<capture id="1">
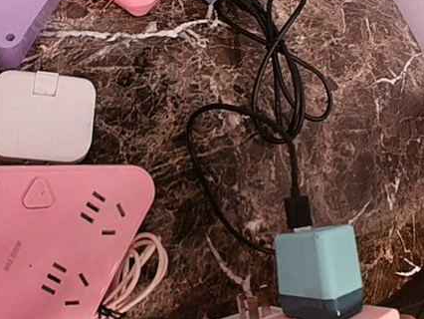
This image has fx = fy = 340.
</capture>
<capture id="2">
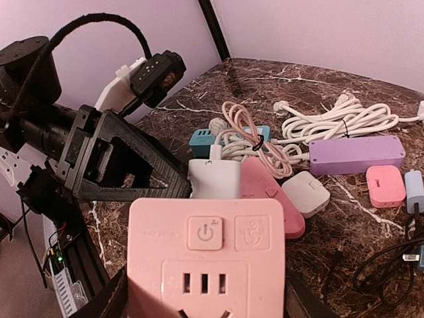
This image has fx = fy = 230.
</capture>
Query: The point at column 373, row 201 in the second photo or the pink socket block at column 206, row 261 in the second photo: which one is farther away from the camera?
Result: the point at column 373, row 201 in the second photo
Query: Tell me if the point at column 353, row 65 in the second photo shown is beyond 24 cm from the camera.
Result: Yes
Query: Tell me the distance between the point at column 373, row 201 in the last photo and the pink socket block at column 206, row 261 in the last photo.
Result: About 29.0 cm, straight-line.
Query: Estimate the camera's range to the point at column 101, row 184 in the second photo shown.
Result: Estimated at 15.5 cm.
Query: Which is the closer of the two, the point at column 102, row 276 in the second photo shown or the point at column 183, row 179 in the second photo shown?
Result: The point at column 183, row 179 in the second photo shown is in front.
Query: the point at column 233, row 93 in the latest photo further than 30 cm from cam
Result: Yes
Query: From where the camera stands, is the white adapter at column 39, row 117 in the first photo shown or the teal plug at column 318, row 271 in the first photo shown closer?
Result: The teal plug, I think.
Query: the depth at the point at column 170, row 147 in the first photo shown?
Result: Around 23.2 cm.
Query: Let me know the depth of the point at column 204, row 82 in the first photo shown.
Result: Roughly 25.7 cm.
